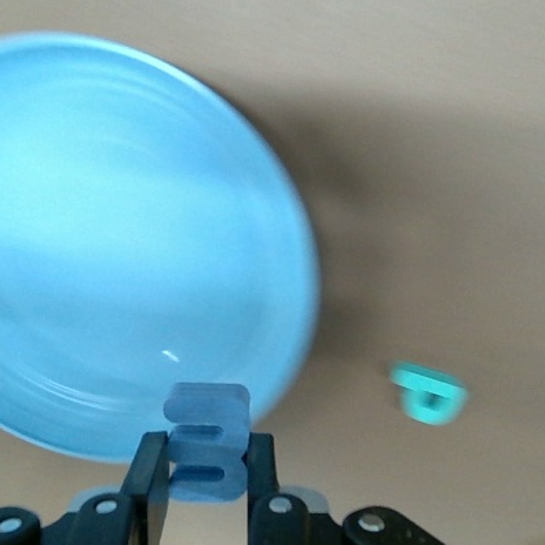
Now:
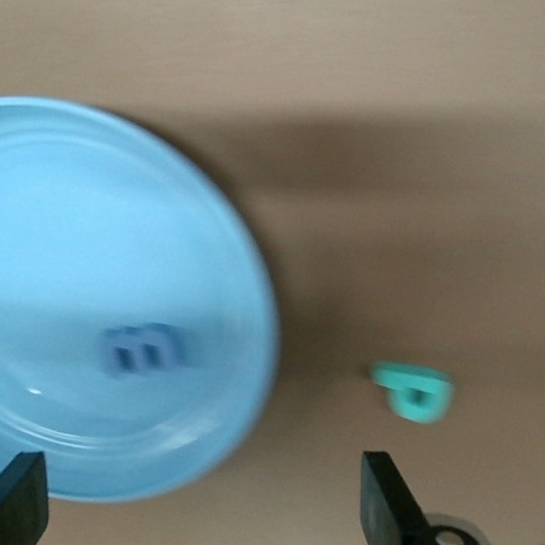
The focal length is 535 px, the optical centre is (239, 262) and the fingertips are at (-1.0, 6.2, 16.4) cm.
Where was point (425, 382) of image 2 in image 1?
[441, 387]
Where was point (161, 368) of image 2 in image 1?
[187, 341]
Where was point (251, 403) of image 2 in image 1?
[272, 387]
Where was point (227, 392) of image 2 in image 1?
[248, 372]
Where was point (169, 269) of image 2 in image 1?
[213, 245]
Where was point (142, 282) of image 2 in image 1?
[183, 255]
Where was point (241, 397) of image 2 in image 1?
[263, 378]
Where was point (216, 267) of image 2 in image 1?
[262, 250]
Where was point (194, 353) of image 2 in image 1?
[223, 330]
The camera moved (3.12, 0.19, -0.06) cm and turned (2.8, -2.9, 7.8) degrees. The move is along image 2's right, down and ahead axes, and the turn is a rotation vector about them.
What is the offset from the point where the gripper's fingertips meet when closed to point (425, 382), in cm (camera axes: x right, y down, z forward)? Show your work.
Match in image 1: (441, 387)
Lens distortion: small
Corrected for the turn = (441, 387) rotated by (-2.8, 2.9, -7.8) degrees = (493, 386)
Disparity in x = 493 - 425 = 68 px
Pixels from centre = 493 - 239 = 254 px
Depth = (focal length * move right - pixels from centre * move ahead) / disparity = (535 * 3.12 - 254 * (-0.06)) / 68 = (1669.2 - (-15.24)) / 68 = 1684.44 / 68 = 24.8 cm
Right of the camera = (x - centre x) * depth / focal length = (425 - 239) * 24.8 / 535 = 8.6 cm
Down from the camera = (y - centre y) * depth / focal length = (382 - 262) * 24.8 / 535 = 5.6 cm
From the fingertips = (right, down, depth) - fingertips = (8.6, 5.6, 24.8) - (-1.0, 6.2, 16.4) = (9.6, -0.6, 8.4) cm
Between the fingers? no
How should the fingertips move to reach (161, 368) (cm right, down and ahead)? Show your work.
Match in image 1: (187, 341)
Lens distortion: small
Corrected for the turn = (187, 341) rotated by (-2.8, 2.9, -7.8) degrees = (227, 372)
Disparity in x = 227 - 161 = 66 px
Pixels from centre = 227 - 239 = -12 px
Depth = (focal length * move right - pixels from centre * move ahead) / disparity = (535 * 3.12 - (-12) * (-0.06)) / 66 = (1669.2 - 0.72) / 66 = 1668.48 / 66 = 25.3 cm
Right of the camera = (x - centre x) * depth / focal length = (161 - 239) * 25.3 / 535 = -3.7 cm
Down from the camera = (y - centre y) * depth / focal length = (368 - 262) * 25.3 / 535 = 5.0 cm
From the fingertips = (right, down, depth) - fingertips = (-3.7, 5.0, 25.3) - (-1.0, 6.2, 16.4) = (-2.7, -1.2, 8.9) cm
Between the fingers? no
